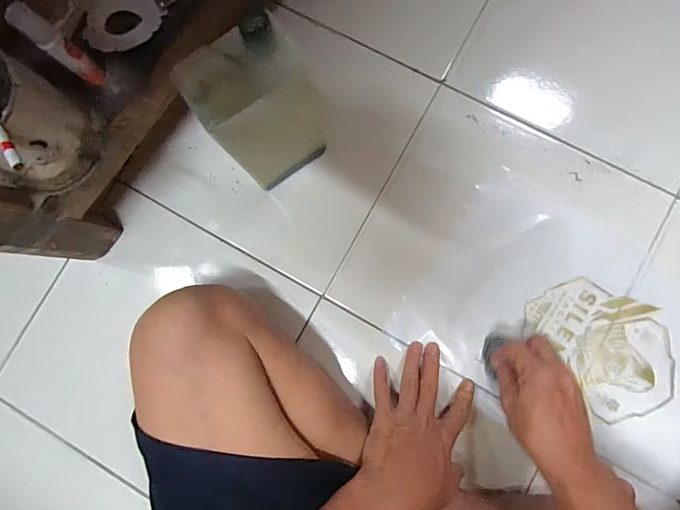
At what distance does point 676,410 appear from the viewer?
443mm

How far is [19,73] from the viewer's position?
0.914 feet

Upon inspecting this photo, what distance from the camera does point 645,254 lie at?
46.2cm

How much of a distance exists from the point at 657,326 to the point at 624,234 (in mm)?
106

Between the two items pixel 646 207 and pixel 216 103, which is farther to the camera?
pixel 646 207

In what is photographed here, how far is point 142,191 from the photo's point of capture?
0.493 meters

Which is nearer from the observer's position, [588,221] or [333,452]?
[333,452]

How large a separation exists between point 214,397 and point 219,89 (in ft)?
0.820

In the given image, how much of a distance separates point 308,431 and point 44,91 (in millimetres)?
359

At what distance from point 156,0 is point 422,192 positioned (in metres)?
0.344

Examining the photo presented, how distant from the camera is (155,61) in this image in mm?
372

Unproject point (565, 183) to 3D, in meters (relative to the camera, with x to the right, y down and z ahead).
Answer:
(0.266, -0.085, 0.472)

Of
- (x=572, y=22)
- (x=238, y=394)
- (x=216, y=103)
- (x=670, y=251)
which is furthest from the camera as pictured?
(x=572, y=22)

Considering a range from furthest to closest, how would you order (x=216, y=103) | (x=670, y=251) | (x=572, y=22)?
1. (x=572, y=22)
2. (x=670, y=251)
3. (x=216, y=103)

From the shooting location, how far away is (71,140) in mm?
325

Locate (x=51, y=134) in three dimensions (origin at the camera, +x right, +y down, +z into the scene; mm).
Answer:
(-227, -95, 306)

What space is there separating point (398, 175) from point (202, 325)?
0.945 feet

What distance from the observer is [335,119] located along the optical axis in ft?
1.577

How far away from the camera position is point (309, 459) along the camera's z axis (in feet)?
1.215

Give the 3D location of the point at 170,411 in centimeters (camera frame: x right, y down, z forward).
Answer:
(-14.3, 13.2, 33.5)

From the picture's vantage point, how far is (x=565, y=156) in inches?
18.63

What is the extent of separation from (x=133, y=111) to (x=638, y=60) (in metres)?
0.662
